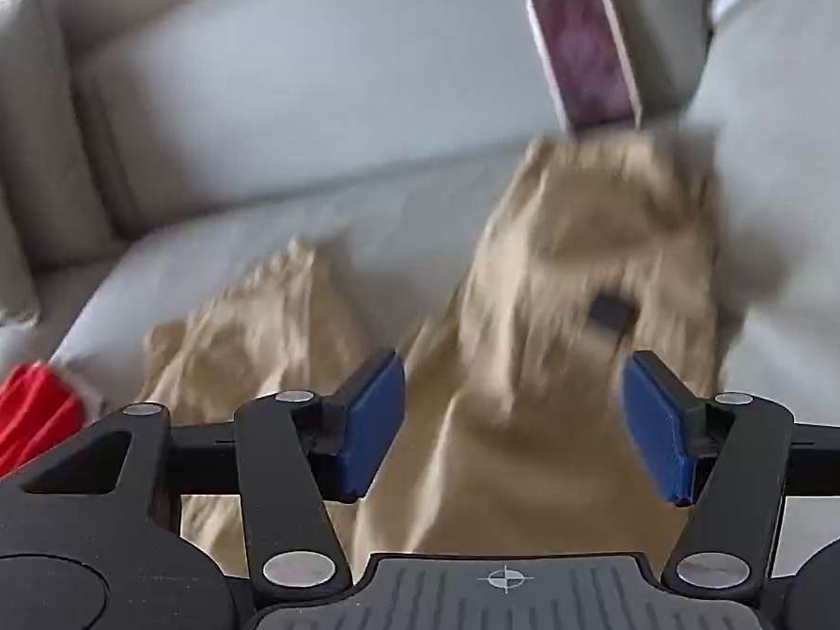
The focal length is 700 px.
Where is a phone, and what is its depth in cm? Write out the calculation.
Pixel: (574, 20)
Opposite edges: (544, 65), (623, 43)
Size in the image = sqrt((623 - 544)^2 + (65 - 43)^2) = 82 px
Physical size ≈ 8.3 cm
Depth = focal length * physical size / size in the image = 700 * 8.3 / 82 = 70.9 cm
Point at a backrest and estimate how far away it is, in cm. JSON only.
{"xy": [376, 45], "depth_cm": 77.2}
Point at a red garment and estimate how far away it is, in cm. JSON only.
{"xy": [31, 414], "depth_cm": 61.2}
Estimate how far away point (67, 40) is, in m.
1.039
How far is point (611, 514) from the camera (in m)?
0.381
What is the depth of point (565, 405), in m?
0.449
